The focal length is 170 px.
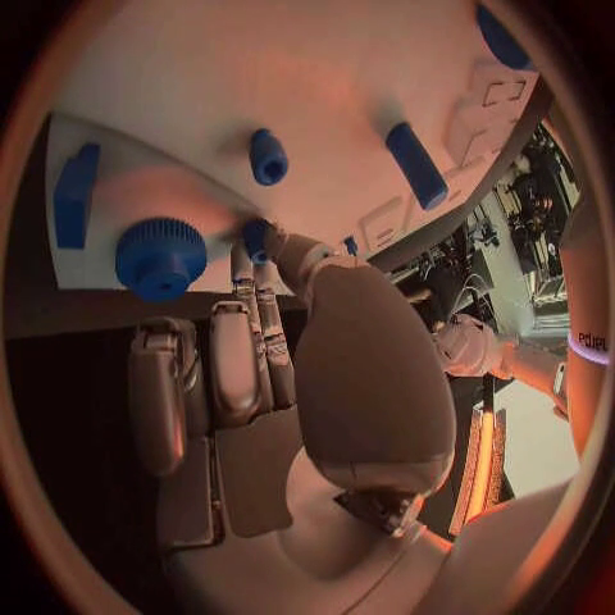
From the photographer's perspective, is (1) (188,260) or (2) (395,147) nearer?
(2) (395,147)

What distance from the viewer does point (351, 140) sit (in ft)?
0.23

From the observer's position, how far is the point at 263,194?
0.08 meters

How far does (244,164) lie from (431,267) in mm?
1589

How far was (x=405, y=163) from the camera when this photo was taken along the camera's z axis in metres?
0.07

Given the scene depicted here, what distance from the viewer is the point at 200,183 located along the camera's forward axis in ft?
0.22

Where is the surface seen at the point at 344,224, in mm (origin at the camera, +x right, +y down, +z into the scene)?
(42, -68, 167)

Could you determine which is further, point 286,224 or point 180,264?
point 286,224

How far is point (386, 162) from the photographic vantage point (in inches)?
3.57

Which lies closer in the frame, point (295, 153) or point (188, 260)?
point (295, 153)

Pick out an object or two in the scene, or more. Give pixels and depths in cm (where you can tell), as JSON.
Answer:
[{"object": "blue cylinder", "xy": [417, 165], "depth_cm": 6.1}, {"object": "blue block", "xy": [74, 191]}, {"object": "short blue peg", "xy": [268, 155], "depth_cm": 4.8}, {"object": "blue toothed knob", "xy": [159, 255], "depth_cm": 7.6}]

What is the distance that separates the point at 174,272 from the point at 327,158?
0.10m

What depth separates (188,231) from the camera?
86 millimetres

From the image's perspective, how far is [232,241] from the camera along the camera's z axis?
120 millimetres

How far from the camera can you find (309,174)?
0.278 feet

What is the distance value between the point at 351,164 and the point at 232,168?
67 millimetres

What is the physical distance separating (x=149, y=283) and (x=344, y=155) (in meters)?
0.12

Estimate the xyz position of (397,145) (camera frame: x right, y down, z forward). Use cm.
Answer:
(4.8, -6.6, 6.5)
